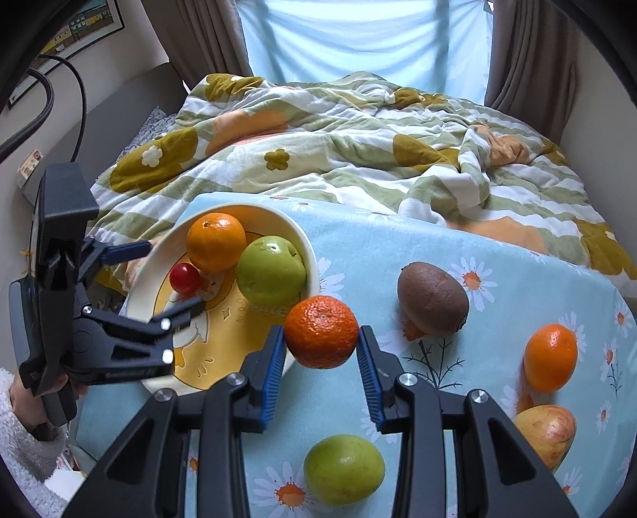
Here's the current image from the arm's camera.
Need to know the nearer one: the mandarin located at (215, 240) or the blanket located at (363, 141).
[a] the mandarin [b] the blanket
[a] the mandarin
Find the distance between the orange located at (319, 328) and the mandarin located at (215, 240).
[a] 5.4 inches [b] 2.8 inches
[a] 5.4 inches
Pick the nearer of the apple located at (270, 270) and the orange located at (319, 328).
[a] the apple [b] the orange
[b] the orange
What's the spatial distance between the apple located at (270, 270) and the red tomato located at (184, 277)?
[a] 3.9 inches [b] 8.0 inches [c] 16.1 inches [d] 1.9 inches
[a] 3.9 inches
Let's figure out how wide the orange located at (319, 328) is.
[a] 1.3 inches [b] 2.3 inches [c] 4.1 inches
[a] 1.3 inches
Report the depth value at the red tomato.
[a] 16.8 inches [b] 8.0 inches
[b] 8.0 inches
